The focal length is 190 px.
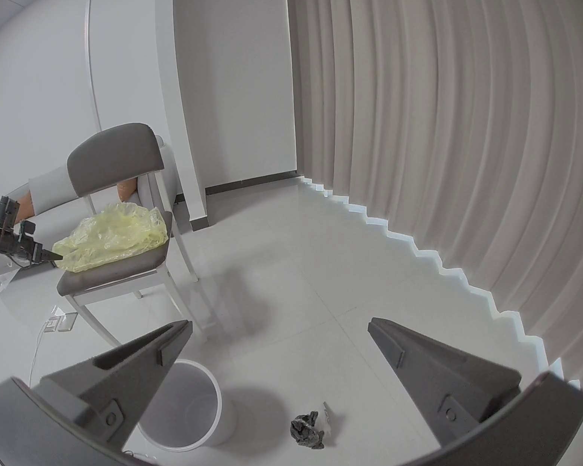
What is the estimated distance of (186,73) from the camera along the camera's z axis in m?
1.33

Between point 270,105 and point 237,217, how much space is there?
1.28m

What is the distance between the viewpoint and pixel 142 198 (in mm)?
1069

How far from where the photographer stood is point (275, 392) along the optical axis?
51.9 cm

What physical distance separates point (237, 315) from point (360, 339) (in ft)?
1.67

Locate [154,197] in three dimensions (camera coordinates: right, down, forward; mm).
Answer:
(-909, -231, 1095)

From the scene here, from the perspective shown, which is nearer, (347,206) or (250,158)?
(347,206)

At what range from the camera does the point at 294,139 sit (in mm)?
2113

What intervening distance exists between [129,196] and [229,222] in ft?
2.46

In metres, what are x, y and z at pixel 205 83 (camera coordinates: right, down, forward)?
(-0.801, -1.428, 1.448)

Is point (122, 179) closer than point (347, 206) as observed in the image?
Yes

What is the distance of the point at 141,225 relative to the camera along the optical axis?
484 mm

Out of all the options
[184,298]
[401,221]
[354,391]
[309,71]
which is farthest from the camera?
[309,71]

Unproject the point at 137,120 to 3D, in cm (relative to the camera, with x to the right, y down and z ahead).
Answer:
(-143.5, -106.1, 132.6)

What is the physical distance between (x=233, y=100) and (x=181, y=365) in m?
2.10

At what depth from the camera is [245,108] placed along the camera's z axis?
5.664ft

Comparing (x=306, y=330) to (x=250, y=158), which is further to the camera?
(x=250, y=158)

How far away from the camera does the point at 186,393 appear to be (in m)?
0.45

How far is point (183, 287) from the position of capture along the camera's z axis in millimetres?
909

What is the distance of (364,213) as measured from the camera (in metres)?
1.50

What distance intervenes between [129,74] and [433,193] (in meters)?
2.55

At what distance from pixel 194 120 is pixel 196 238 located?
1192 millimetres

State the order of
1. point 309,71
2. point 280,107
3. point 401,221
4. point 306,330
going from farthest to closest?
point 280,107 → point 309,71 → point 401,221 → point 306,330
